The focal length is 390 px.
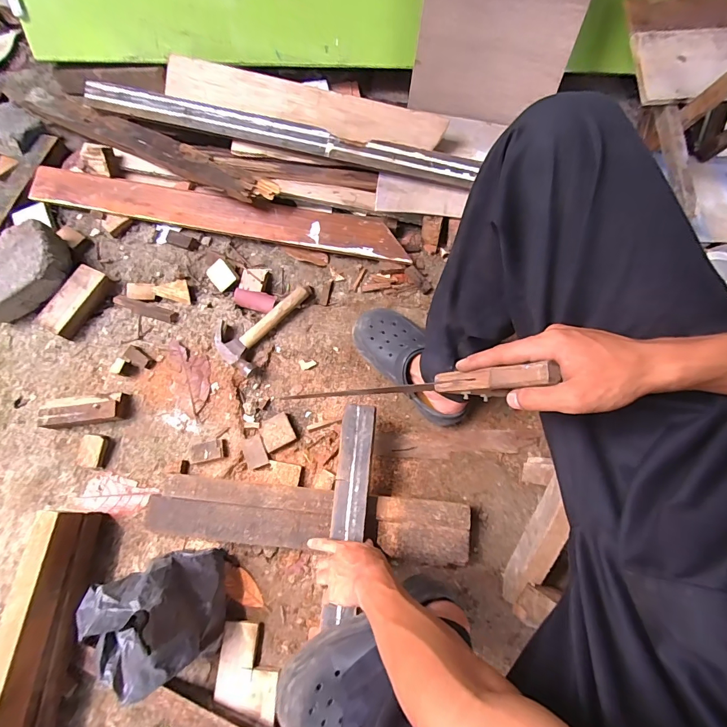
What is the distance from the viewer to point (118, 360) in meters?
0.76

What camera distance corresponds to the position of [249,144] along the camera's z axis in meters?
0.84

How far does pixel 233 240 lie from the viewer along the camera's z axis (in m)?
0.88

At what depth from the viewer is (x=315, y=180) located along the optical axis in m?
0.84

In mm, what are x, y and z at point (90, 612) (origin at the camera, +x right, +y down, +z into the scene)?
(-384, 350, 541)

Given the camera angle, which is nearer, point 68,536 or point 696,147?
point 68,536

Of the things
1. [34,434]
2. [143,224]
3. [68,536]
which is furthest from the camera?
[143,224]

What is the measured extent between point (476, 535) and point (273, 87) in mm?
991

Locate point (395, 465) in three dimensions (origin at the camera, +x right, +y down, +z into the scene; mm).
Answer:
(61, 196, 736)

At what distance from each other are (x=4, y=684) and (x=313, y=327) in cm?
70.6

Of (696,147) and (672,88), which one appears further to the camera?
(696,147)

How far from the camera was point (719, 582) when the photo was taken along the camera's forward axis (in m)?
0.26

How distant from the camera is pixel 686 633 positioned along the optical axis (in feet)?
0.85

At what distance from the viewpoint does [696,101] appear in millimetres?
740

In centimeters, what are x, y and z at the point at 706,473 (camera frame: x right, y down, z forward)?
(28.2, 9.0, 31.6)

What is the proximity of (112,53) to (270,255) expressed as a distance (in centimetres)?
60.8

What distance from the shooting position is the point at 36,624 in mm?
573

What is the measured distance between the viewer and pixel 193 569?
0.61m

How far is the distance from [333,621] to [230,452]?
1.129 feet

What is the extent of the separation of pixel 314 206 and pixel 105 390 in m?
0.58

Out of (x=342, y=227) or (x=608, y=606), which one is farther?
(x=342, y=227)

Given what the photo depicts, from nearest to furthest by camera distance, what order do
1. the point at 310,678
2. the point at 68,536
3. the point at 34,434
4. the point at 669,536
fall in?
the point at 669,536 → the point at 310,678 → the point at 68,536 → the point at 34,434

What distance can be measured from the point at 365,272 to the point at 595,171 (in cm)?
56.6
